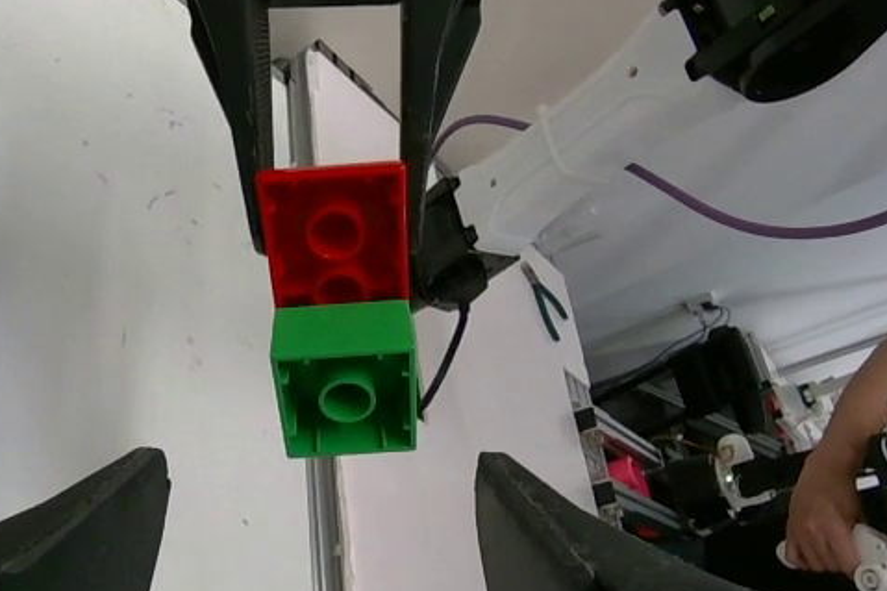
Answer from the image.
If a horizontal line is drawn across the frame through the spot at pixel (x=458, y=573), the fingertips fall above it.
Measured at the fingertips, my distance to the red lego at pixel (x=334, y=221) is 5.4 cm.
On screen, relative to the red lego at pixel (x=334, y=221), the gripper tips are lower.
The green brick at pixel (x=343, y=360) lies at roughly 16.7 cm from the camera.
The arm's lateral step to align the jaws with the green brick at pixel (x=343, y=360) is 0.5 cm right.
